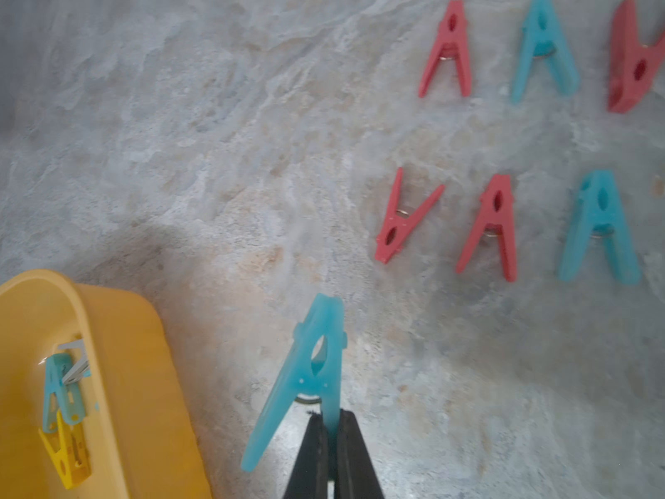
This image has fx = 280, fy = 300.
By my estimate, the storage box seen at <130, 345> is 17.1cm from the camera.
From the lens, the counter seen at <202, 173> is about 23.0cm away.
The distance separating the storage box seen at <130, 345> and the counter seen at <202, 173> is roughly 12.9cm.
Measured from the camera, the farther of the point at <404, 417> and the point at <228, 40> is the point at <228, 40>.
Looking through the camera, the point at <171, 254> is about 22.6cm away.
